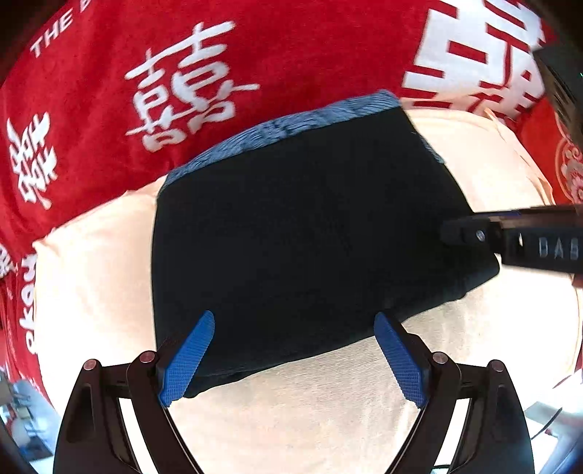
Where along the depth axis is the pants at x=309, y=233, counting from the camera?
about 14.5 centimeters
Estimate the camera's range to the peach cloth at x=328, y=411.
about 16.3 centimeters
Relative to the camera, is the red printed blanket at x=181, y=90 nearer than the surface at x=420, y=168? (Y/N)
N
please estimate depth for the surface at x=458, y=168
about 21.6 centimeters
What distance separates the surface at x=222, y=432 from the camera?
about 17.1 centimeters
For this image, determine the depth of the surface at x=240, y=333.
about 12.8 centimeters
